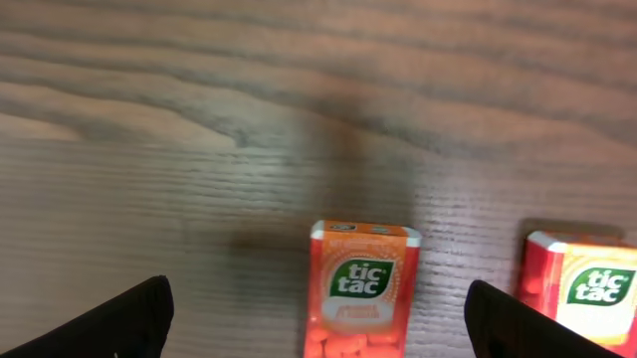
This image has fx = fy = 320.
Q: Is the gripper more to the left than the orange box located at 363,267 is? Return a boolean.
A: True
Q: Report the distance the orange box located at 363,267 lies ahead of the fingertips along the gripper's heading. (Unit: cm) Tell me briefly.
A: 1.7 cm ahead.
